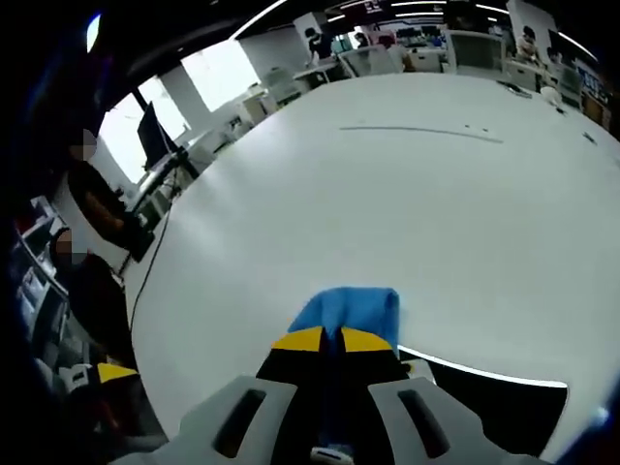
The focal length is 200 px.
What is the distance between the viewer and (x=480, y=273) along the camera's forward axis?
0.416 feet

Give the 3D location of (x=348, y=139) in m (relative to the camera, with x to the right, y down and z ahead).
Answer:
(0.044, -0.171, 0.331)

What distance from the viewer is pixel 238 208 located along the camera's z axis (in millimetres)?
312

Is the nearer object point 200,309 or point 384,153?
point 200,309

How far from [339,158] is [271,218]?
0.450ft

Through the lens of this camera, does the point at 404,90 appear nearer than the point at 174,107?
Yes

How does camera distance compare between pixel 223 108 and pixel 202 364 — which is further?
pixel 223 108

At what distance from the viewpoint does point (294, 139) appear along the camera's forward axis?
1.370 feet

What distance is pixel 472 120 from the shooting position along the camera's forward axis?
0.840 feet

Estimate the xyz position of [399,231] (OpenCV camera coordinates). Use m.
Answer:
(0.070, -0.005, 0.181)

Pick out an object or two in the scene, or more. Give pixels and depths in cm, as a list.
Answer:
- cloth (349, 308): 12.0 cm

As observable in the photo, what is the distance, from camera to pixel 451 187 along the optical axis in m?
0.188

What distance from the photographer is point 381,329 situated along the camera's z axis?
0.375ft

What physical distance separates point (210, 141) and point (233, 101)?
1160 millimetres

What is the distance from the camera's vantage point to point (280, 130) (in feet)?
1.689

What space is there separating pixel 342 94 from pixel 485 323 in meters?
0.734

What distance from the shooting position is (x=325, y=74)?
109.74 inches

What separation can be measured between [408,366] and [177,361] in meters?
0.252
